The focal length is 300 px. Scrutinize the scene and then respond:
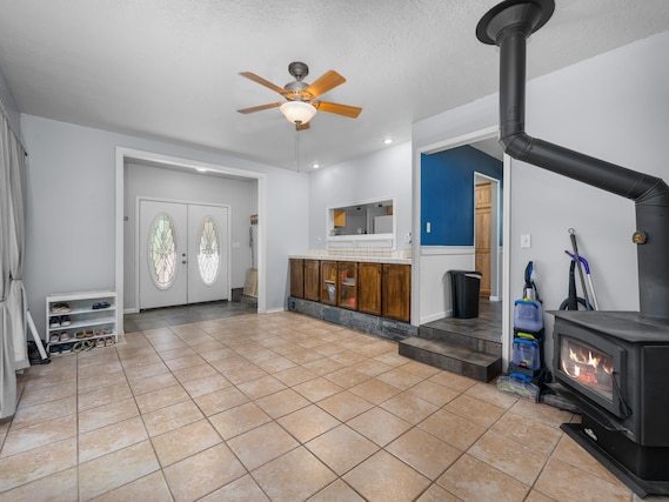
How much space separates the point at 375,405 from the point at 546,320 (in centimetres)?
172

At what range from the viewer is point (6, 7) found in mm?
1942

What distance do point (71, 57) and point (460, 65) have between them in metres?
3.21

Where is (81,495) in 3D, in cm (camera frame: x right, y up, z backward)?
(-125, -121, -149)

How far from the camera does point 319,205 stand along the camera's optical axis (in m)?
5.98

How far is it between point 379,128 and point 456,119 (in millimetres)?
966

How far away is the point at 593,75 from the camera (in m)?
2.44

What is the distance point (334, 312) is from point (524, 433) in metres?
3.13

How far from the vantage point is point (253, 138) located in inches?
167

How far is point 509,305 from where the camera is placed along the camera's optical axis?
291cm

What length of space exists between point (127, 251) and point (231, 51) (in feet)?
15.2

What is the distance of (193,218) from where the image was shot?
6230 mm

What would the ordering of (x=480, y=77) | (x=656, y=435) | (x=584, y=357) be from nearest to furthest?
(x=656, y=435) → (x=584, y=357) → (x=480, y=77)

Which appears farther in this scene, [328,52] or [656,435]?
[328,52]

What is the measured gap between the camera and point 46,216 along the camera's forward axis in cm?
363

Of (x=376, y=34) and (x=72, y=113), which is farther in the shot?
(x=72, y=113)

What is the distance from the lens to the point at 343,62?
8.20 feet

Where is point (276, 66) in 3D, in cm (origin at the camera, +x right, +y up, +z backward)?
(-48, 155, -254)

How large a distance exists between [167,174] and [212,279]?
2276 mm

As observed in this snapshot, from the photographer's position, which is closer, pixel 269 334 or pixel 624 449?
pixel 624 449

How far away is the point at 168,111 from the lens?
3.42 m

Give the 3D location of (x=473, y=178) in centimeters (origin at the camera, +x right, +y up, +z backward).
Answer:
(215, 113, -470)

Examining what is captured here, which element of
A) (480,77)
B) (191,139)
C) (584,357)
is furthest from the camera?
(191,139)
